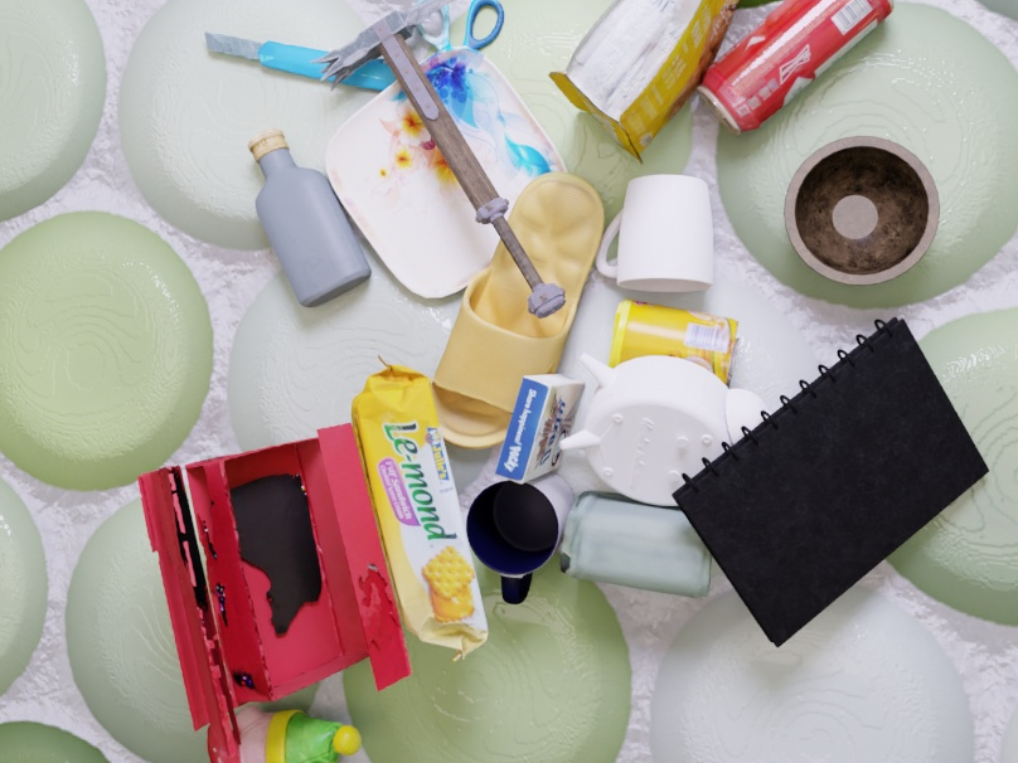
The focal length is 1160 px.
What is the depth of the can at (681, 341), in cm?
98.2
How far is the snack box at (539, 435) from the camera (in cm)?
96.1
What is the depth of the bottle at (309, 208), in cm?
105.9
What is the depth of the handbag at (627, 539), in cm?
96.7
